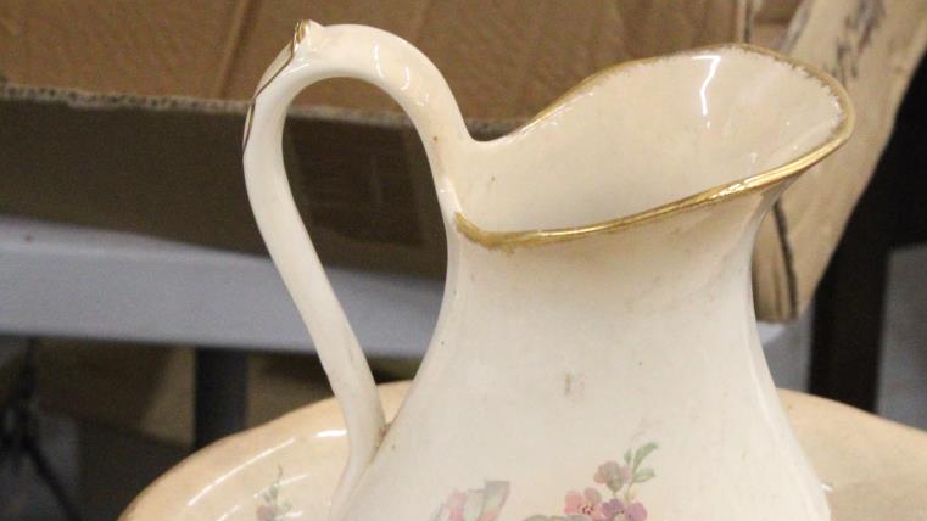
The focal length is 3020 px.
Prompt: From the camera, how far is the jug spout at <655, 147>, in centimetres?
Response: 105.6 centimetres

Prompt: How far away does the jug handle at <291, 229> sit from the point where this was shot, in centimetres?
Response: 105.9 centimetres

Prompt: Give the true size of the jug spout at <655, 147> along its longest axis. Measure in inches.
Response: 5.5 inches

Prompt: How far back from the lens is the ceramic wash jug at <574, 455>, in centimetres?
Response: 103.2 centimetres

